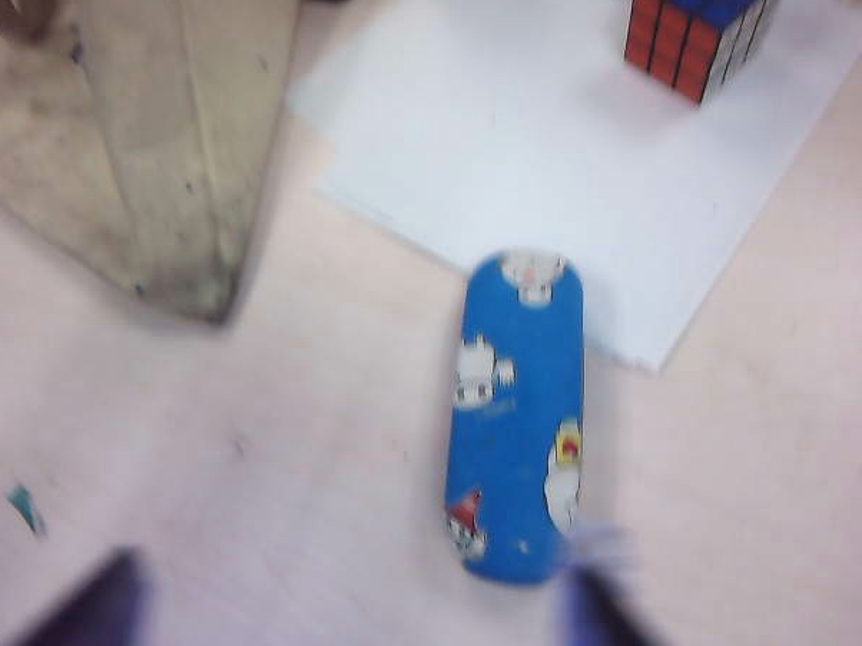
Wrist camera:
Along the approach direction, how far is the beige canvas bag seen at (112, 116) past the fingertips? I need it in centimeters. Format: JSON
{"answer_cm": 30.2}

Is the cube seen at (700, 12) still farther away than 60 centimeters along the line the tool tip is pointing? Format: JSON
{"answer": false}

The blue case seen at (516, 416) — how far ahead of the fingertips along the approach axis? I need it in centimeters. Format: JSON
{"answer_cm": 16.7}

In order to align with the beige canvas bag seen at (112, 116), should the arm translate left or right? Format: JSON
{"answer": "left"}

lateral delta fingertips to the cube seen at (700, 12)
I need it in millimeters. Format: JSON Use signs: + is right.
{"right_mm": 155}

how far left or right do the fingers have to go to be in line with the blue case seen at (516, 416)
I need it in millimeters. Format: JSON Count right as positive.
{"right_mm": 53}

